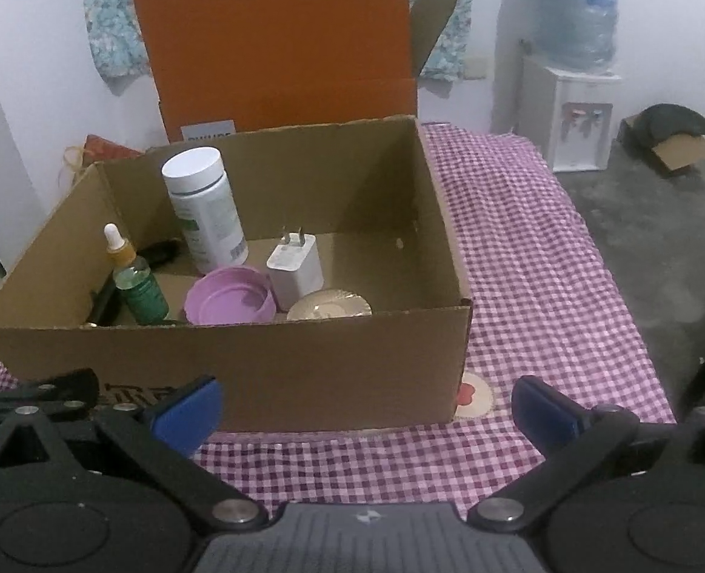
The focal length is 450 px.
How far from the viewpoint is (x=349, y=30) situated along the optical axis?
51.5 cm

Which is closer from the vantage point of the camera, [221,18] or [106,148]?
[221,18]

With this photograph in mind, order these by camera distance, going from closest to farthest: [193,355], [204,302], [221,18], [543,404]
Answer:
[543,404] < [193,355] < [204,302] < [221,18]

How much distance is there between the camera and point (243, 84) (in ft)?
1.84

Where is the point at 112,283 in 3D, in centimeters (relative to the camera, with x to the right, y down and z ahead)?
(-20.7, -0.1, 34.9)

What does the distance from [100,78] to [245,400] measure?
4.388ft

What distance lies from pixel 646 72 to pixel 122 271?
199.1 centimetres

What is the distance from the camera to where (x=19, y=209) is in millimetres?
905

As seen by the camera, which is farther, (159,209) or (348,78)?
(348,78)

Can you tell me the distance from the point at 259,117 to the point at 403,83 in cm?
20.6

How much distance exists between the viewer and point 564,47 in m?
1.22

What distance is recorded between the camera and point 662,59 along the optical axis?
1.39m

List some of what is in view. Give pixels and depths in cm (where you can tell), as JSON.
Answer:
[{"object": "gold disc", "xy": [328, 307]}, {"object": "open cardboard box", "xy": [251, 361], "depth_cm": 21.7}, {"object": "white charger plug", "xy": [295, 266], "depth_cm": 30.5}, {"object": "white pill bottle", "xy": [204, 217], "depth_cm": 31.5}, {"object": "green dropper bottle", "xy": [139, 282], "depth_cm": 30.2}, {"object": "water dispenser", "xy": [579, 100]}]

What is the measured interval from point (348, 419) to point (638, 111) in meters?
1.93

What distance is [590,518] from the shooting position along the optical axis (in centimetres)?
5.0

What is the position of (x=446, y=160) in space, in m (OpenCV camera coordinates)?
(0.104, -0.139, 0.478)

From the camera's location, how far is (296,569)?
0.151 ft

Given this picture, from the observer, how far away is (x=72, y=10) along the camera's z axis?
3.030 ft
